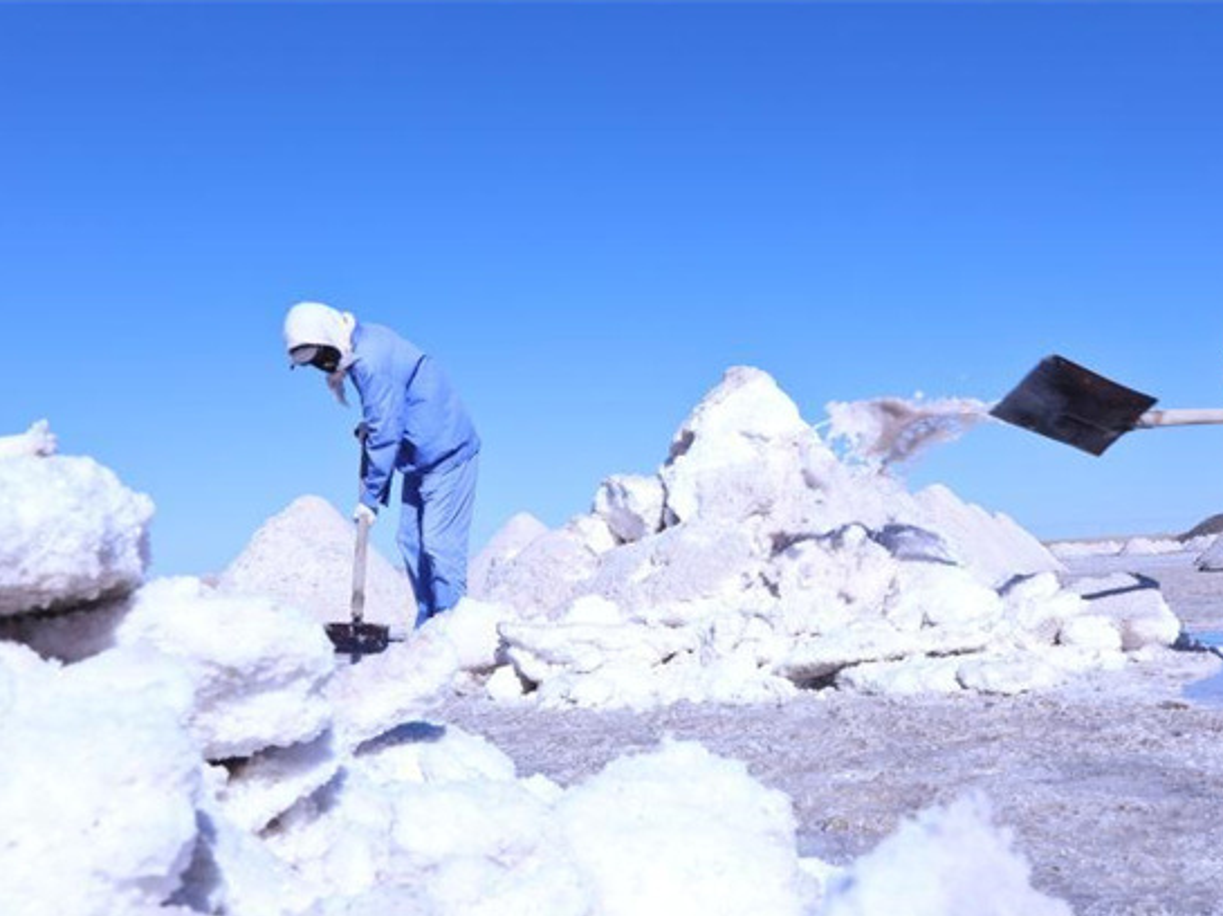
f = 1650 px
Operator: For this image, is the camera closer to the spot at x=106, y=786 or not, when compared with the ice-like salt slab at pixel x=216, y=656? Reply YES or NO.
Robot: YES
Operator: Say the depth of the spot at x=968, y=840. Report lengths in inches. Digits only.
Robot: 80.5
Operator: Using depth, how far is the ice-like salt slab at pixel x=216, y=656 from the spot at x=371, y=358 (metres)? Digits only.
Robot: 3.410
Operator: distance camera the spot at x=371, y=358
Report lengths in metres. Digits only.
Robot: 5.588
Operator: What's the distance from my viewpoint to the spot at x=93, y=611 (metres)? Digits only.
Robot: 2.334
